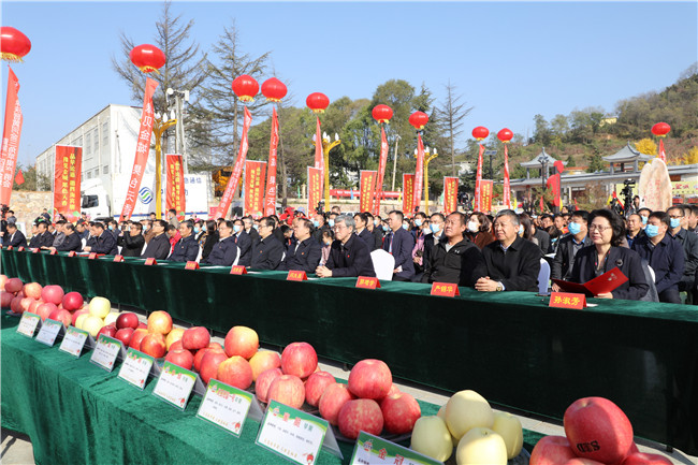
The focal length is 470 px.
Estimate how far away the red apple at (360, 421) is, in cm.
150.9
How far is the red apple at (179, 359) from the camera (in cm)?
222.5
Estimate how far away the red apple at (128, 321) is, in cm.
281.2
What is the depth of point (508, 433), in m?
1.362
